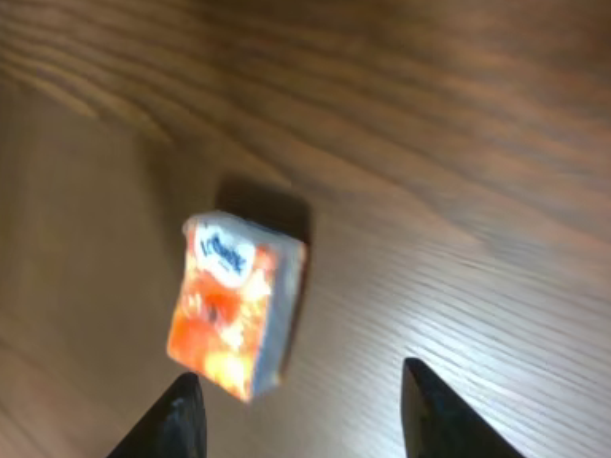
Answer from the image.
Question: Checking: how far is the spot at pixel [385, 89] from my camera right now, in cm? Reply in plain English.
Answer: The depth is 20.6 centimeters.

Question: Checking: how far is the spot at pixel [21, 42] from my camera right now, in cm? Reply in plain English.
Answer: The depth is 31.5 centimeters.

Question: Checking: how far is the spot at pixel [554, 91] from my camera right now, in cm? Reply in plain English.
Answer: The depth is 17.8 centimeters.

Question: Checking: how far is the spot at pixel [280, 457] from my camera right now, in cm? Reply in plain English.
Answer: The depth is 26.0 centimeters.

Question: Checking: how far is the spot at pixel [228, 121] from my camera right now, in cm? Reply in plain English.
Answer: The depth is 24.6 centimeters.

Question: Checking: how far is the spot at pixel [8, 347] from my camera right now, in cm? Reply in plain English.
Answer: The depth is 37.1 centimeters.

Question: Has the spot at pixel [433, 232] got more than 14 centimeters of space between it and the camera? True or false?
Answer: true

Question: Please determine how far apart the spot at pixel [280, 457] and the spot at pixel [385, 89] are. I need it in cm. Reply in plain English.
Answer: About 18.4 centimeters, straight-line.

